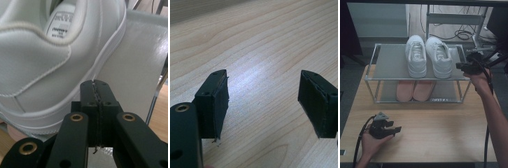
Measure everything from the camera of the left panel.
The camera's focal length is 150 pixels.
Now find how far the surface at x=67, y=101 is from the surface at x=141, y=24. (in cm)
21 cm or so.

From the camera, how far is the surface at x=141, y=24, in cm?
Somewhere near 25 cm.

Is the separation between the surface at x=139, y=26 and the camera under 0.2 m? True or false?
False

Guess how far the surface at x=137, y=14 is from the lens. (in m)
Looks like 0.27 m.

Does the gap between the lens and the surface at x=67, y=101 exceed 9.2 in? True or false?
False

